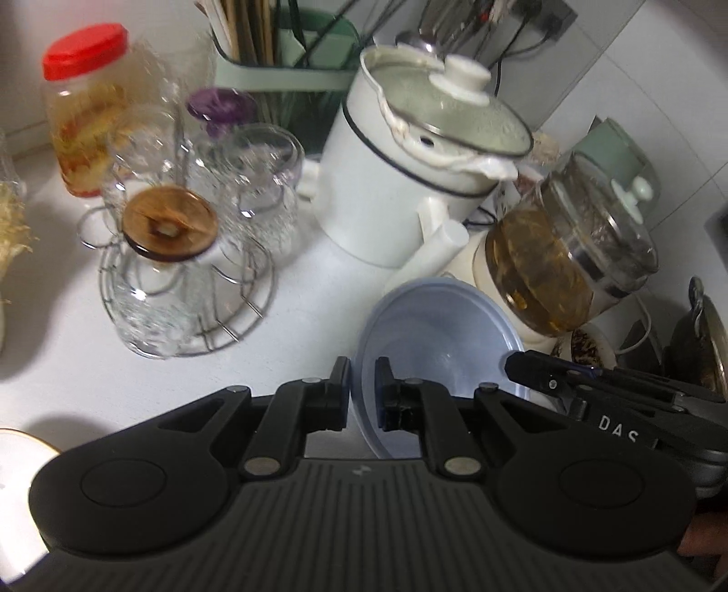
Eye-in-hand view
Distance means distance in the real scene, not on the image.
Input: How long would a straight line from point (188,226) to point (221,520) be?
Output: 15.8 cm
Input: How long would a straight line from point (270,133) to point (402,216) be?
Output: 13.3 cm
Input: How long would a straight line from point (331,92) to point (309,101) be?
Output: 2.6 cm
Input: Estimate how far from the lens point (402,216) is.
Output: 29.3 cm
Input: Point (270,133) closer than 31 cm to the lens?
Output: yes
